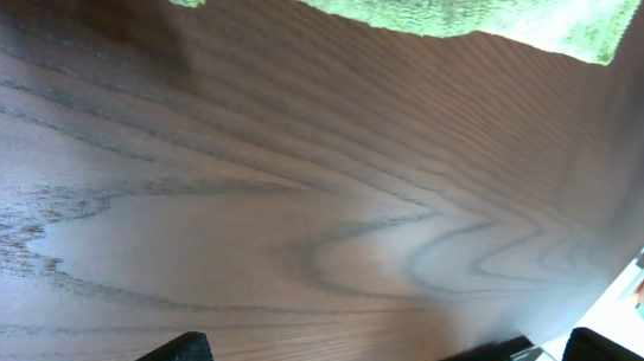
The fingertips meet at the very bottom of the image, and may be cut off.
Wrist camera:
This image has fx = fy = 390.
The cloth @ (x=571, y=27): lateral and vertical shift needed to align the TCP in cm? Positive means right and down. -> +11.1, -7.2
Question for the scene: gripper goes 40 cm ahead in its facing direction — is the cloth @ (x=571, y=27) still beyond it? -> no
